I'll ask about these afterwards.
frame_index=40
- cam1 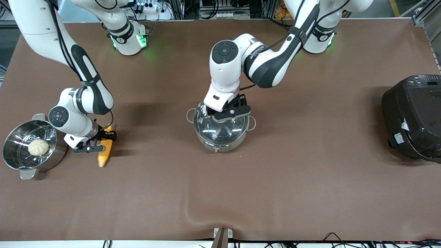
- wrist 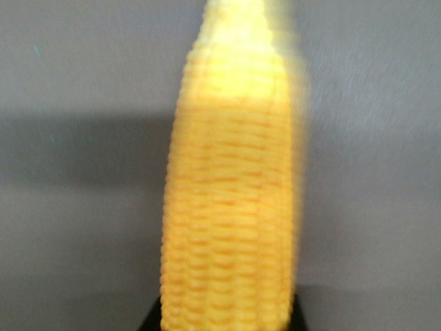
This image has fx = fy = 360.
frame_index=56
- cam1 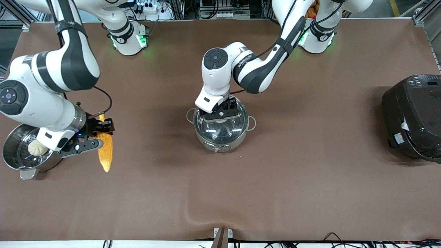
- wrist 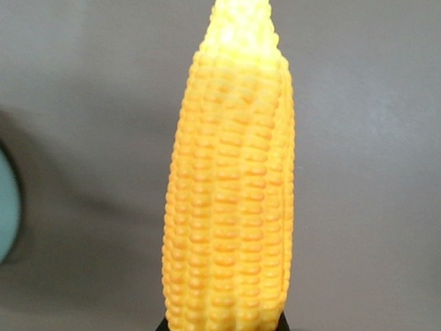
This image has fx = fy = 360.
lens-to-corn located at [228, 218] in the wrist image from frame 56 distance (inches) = 4.5
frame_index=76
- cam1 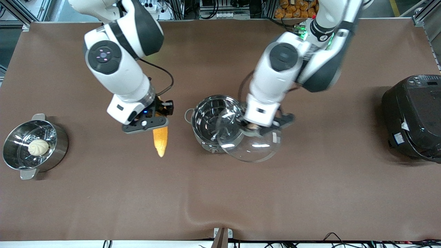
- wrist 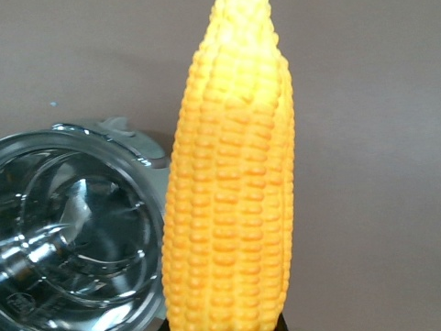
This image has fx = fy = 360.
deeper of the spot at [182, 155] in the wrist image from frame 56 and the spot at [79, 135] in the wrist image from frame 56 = spot at [79, 135] in the wrist image from frame 56
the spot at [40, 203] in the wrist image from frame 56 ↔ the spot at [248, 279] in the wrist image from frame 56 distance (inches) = 16.7
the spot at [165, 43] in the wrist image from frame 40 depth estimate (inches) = 5.4
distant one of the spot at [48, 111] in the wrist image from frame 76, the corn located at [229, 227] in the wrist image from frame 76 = spot at [48, 111] in the wrist image from frame 76
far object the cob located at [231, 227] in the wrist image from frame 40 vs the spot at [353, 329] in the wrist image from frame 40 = spot at [353, 329] in the wrist image from frame 40
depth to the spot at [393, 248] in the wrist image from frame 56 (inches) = 16.4
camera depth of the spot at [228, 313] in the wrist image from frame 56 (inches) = 4.5
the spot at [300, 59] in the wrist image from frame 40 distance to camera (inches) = 5.3
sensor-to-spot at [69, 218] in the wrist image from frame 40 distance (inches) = 5.9
